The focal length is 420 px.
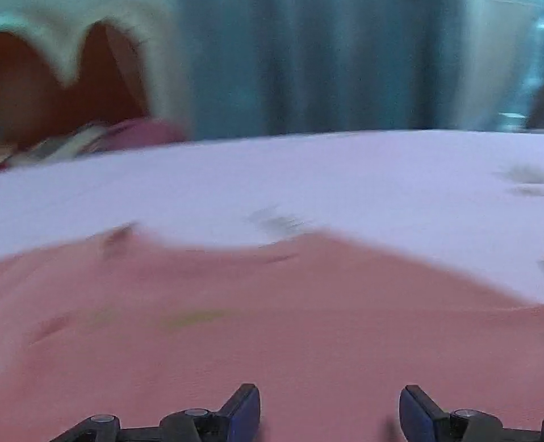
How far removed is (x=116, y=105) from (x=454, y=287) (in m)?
1.467

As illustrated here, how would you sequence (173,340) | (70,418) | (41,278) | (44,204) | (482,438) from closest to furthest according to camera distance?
(482,438), (70,418), (173,340), (41,278), (44,204)

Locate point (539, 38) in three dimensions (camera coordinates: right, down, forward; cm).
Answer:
(75.1, -57.9, 99.0)

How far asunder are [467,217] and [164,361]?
0.812 feet

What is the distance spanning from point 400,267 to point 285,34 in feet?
3.581

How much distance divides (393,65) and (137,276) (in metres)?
1.076

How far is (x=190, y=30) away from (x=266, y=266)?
1.161 meters

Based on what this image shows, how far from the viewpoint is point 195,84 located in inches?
52.14

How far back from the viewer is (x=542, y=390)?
0.170 metres

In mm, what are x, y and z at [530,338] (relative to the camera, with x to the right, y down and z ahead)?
(145, 63, 200)

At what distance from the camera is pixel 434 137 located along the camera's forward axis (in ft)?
1.447

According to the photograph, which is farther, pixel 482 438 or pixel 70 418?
pixel 70 418

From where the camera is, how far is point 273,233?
335mm

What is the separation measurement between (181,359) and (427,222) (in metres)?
0.208

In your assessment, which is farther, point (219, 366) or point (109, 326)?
point (109, 326)

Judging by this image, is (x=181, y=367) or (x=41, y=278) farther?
(x=41, y=278)

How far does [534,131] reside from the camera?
3.472ft

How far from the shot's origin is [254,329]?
24.0 centimetres

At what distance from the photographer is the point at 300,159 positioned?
1.452ft

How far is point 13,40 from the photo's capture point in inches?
54.47

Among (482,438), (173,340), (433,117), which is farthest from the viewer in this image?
(433,117)

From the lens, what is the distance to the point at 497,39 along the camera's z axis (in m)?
1.091

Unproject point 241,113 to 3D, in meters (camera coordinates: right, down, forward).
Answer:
(-0.103, -0.343, 1.327)
